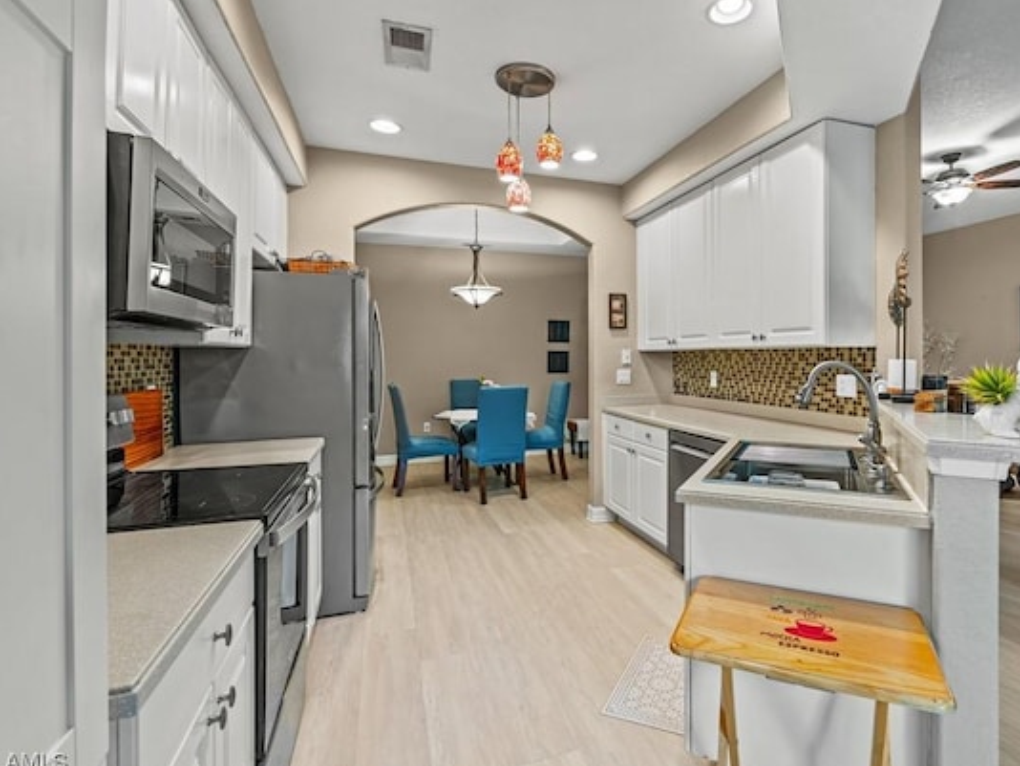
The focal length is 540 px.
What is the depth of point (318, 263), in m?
2.801
